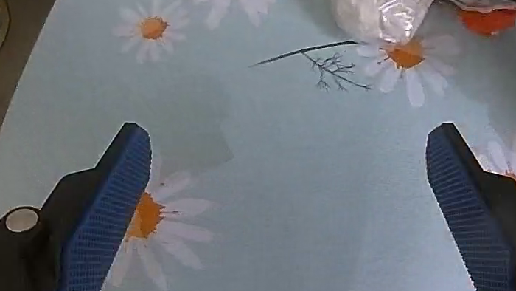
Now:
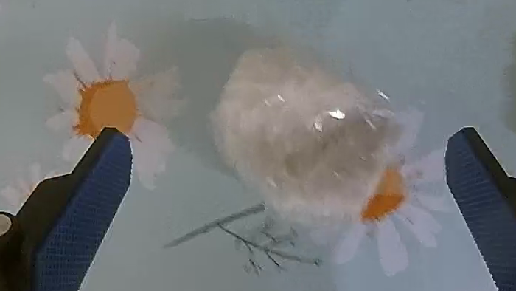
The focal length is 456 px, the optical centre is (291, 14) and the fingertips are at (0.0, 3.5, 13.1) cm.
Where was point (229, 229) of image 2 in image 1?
[309, 56]
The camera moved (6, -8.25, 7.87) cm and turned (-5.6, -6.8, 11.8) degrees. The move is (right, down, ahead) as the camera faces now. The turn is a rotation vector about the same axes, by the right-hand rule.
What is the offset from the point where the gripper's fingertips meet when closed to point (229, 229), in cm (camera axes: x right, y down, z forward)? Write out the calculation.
Same point in image 1: (309, 56)
Lens distortion: too large to triangulate
Depth by eye ≈ 14.9 cm
Right of the camera ≈ -2.2 cm
Down from the camera ≈ 7.7 cm
From the fingertips = (right, down, depth) - fingertips = (-2.2, 7.7, 14.9) - (0.0, 3.5, 13.1) = (-2.2, 4.2, 1.8) cm
Between the fingers? no
